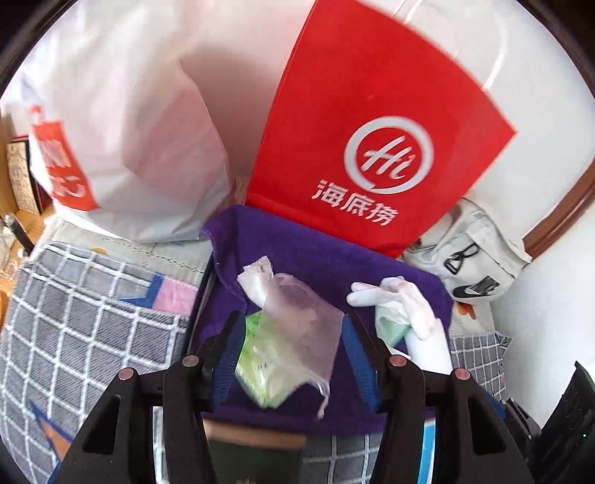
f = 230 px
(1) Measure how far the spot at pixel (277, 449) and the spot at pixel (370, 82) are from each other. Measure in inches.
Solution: approx 10.7 inches
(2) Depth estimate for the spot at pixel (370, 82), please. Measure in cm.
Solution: The depth is 12.8 centimetres.
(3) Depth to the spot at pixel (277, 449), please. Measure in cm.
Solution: It's roughly 11.7 centimetres from the lens.
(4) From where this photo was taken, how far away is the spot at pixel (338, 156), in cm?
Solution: The spot at pixel (338, 156) sits about 18.9 centimetres away.
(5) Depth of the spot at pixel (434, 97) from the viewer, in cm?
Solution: That's 12.4 centimetres.
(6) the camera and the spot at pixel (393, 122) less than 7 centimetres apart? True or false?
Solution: false
